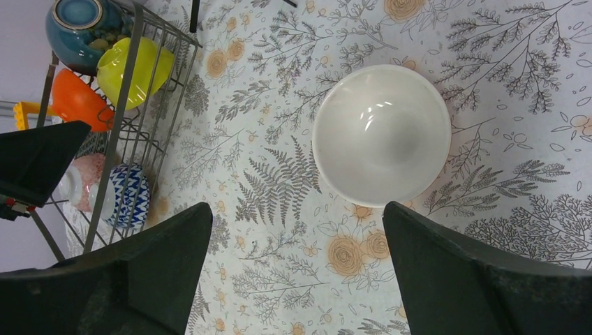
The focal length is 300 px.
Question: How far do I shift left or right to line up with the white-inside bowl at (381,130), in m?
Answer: 0.082 meters right

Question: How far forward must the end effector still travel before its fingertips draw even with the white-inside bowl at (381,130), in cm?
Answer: Roughly 13.8 centimeters

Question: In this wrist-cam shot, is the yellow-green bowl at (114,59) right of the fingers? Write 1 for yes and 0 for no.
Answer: 0

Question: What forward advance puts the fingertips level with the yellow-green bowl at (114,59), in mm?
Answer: Roughly 283 millimeters

